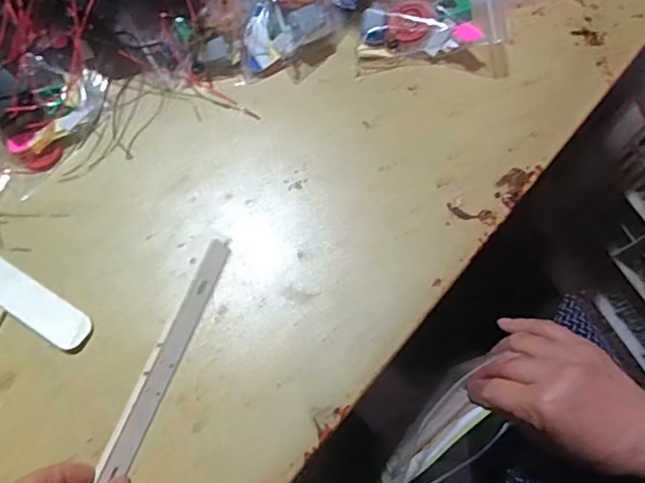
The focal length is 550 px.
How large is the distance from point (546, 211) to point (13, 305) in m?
0.69

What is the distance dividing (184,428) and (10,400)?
0.396ft

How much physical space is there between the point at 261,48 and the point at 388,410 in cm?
76.6

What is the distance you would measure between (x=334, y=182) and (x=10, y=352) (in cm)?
25.7

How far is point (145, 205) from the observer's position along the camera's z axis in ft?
1.34

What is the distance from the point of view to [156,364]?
0.36 metres

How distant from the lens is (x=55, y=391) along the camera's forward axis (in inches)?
14.45

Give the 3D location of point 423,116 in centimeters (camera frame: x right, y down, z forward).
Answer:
(7.7, -9.6, 43.0)

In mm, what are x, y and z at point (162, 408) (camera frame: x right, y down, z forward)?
(-106, 110, 358)

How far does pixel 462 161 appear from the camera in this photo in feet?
1.36

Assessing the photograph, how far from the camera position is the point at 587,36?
448 millimetres

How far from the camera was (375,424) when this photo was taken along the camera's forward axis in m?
1.02

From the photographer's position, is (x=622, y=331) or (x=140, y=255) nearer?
(x=140, y=255)

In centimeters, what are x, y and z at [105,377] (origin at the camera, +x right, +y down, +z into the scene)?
(-14.9, 9.4, 37.2)

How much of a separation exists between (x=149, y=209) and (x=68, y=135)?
3.48 inches

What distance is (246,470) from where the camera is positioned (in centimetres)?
34.5

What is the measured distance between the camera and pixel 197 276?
0.38m

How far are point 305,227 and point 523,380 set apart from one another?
7.34 inches

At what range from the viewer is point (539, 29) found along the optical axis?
452 mm

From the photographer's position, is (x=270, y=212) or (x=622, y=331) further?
(x=622, y=331)

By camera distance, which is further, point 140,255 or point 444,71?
point 444,71

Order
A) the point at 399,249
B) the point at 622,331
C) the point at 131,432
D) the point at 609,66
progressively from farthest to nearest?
1. the point at 622,331
2. the point at 609,66
3. the point at 399,249
4. the point at 131,432

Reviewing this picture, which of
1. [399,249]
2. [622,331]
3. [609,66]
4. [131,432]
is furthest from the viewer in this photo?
[622,331]
